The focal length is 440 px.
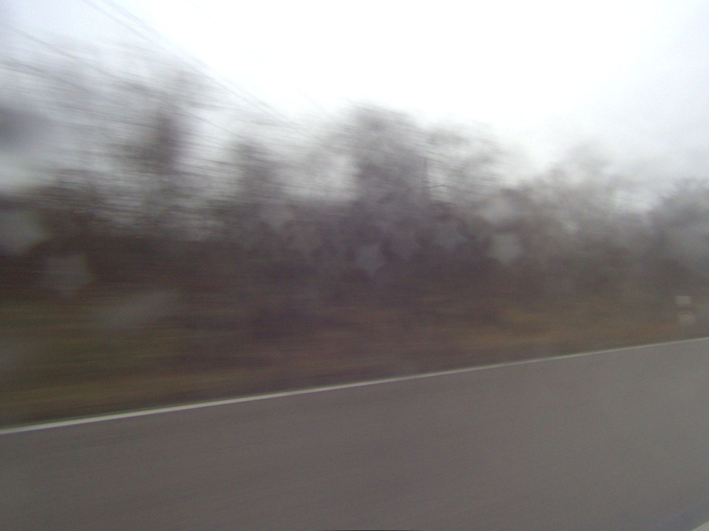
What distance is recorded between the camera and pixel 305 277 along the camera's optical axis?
1046cm

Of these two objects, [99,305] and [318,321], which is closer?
[99,305]

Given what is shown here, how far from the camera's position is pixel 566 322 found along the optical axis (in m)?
12.3

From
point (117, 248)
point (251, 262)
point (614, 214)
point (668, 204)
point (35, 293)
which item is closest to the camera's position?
point (35, 293)

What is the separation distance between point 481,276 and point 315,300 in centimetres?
590

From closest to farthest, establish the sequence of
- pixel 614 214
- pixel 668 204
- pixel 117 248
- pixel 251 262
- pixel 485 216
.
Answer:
pixel 117 248 < pixel 251 262 < pixel 485 216 < pixel 614 214 < pixel 668 204

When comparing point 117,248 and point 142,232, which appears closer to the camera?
point 117,248

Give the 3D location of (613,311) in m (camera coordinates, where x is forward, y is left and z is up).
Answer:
(13.91, -8.49, -1.44)

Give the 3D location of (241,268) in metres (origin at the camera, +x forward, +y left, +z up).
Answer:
(9.89, 2.51, -0.07)

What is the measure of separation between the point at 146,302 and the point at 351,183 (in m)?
5.79

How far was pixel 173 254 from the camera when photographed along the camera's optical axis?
950 cm

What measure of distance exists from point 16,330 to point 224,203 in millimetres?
4678

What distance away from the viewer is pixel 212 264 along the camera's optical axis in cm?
949

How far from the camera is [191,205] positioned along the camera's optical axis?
9.50 metres

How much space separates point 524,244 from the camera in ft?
48.5

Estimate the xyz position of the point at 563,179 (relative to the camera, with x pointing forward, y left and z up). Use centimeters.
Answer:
(1731, -846, 335)

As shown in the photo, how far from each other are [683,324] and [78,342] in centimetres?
1378

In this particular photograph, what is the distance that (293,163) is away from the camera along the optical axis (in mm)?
11289

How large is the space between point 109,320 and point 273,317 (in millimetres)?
2846

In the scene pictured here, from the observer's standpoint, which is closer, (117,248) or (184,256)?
(117,248)

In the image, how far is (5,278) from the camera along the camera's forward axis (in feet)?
25.3

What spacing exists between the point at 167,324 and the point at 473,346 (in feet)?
18.8

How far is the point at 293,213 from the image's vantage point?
10.5m
